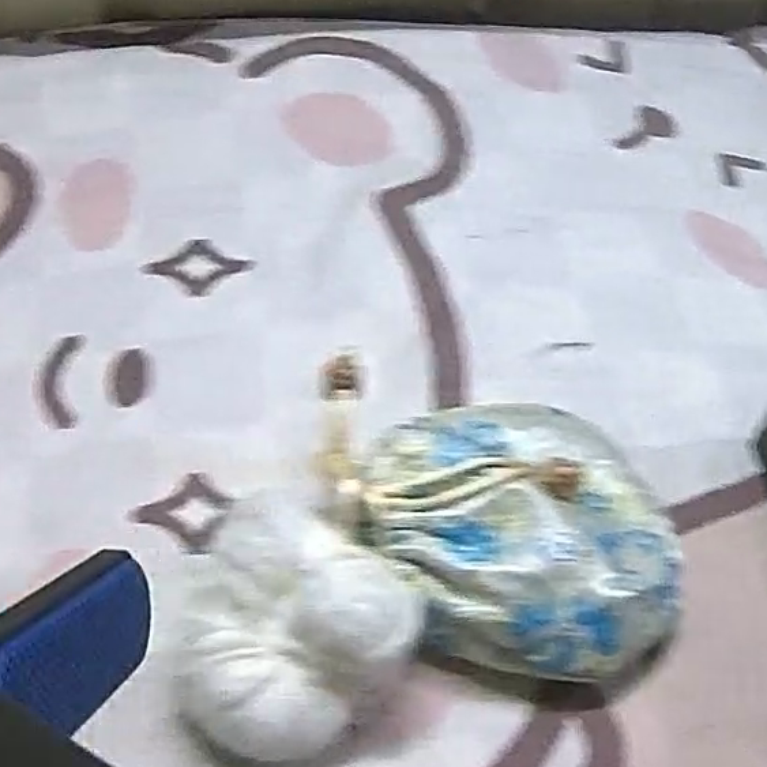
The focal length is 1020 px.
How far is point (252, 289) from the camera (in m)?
0.36
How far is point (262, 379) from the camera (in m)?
0.34
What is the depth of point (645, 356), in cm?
37.1
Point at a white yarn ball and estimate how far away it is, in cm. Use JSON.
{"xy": [300, 624], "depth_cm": 24.1}
